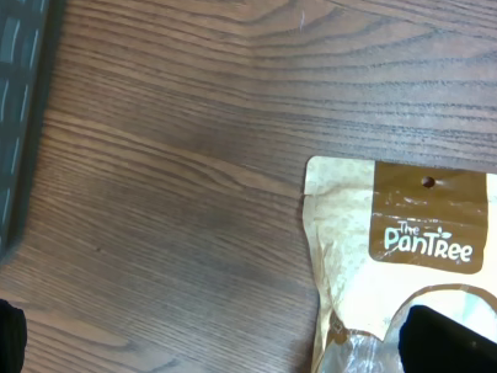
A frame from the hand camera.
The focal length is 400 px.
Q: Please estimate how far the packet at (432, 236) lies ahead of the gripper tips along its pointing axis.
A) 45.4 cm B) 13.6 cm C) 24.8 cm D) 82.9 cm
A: B
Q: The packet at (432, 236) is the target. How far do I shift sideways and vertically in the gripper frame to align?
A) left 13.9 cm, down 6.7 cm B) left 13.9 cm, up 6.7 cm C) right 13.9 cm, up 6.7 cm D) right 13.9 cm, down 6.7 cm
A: D
